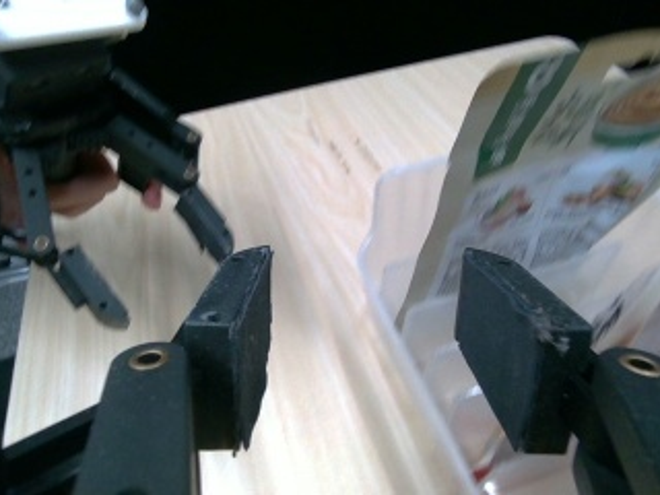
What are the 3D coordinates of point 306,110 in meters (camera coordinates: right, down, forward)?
(-0.025, -0.142, 0.463)

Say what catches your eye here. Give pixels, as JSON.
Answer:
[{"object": "packet", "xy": [597, 176]}]

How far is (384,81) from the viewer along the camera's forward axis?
494mm

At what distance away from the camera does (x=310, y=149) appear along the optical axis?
41.6cm

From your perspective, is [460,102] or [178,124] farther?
[460,102]

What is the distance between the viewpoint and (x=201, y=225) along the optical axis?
0.729 ft

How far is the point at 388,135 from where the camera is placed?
0.42 metres

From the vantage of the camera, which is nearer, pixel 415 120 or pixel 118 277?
pixel 118 277

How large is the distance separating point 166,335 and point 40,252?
0.12m

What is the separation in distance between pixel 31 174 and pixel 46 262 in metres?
0.04

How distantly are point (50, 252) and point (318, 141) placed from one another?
0.28m

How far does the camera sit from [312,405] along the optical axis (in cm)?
25.2

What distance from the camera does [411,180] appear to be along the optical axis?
9.79 inches

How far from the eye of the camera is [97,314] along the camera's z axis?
0.18 meters

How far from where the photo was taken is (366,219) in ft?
1.15

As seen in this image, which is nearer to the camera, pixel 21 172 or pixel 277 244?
pixel 21 172

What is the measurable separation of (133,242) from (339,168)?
7.13 inches

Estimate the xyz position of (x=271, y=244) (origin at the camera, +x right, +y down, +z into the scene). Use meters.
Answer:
(-0.044, -0.002, 0.337)
